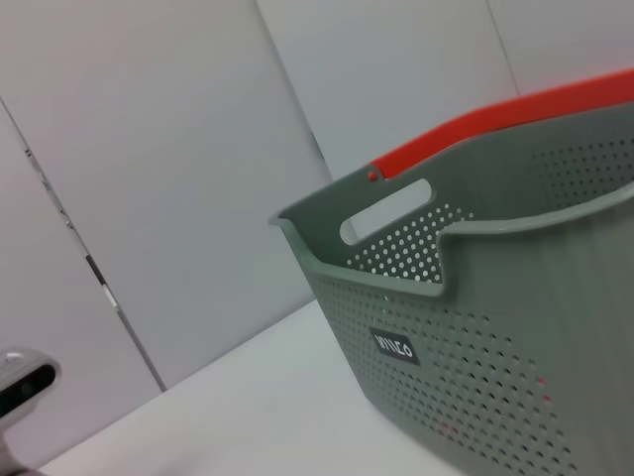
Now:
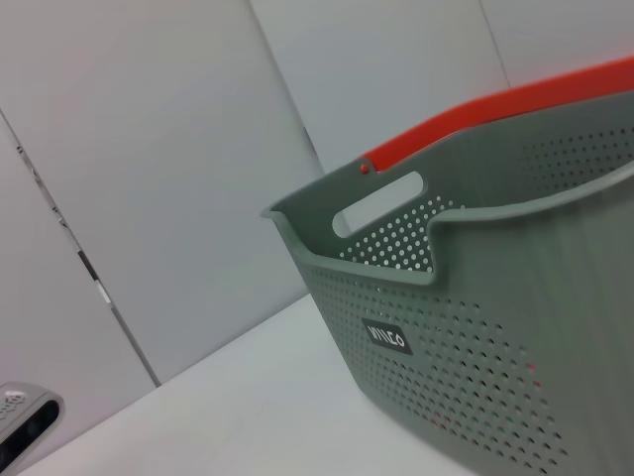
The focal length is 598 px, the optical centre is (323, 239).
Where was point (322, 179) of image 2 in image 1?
[330, 187]
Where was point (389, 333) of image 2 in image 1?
[397, 343]
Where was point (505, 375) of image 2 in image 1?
[514, 388]
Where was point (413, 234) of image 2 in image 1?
[421, 242]
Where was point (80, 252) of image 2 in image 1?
[88, 256]
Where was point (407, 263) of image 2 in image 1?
[415, 271]
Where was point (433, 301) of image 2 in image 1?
[441, 313]
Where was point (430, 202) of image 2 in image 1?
[438, 210]
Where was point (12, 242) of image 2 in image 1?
[20, 246]
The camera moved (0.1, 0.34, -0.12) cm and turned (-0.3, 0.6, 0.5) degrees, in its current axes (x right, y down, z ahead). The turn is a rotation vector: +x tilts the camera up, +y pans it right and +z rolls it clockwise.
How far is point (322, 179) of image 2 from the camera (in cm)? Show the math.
Match in image 1: (330, 187)
Lens distortion: small
With the camera's turn undone = (330, 187) rotated by (0.3, -0.6, -0.5) degrees = (323, 184)
Disparity in y = 184 - 179 = 5 px, too small to triangulate
Depth ≈ 57.7 cm
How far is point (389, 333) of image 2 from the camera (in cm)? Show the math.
Match in image 1: (397, 343)
Lens distortion: small
With the camera's turn undone = (397, 343) rotated by (0.3, -0.6, -0.5) degrees = (391, 339)
Disparity in y = 339 - 333 = 6 px, too small to triangulate
Depth ≈ 40.7 cm
